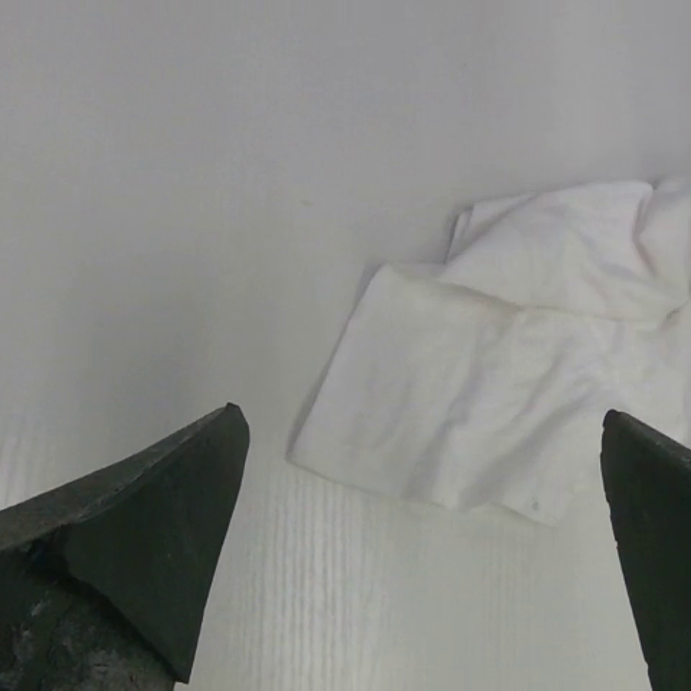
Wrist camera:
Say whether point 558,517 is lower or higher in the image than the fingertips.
In the image, point 558,517 appears lower than the fingertips.
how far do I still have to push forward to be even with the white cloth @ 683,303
The white cloth @ 683,303: 8.1 in.
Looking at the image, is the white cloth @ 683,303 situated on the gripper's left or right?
Should be right.
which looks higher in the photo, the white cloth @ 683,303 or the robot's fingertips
In the photo, the white cloth @ 683,303 appears higher than the robot's fingertips.
